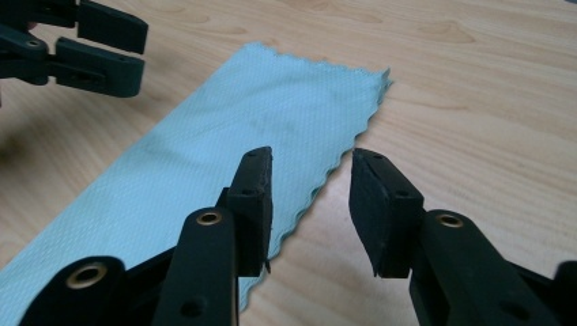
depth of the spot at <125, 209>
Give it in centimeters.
17.3 centimeters
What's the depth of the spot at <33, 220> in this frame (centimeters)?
18.2 centimeters
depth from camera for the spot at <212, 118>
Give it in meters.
0.203 meters
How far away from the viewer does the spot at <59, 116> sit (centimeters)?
23.7 centimeters
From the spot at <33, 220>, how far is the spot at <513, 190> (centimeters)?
26.9 centimeters
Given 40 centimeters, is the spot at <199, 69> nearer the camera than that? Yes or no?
Yes
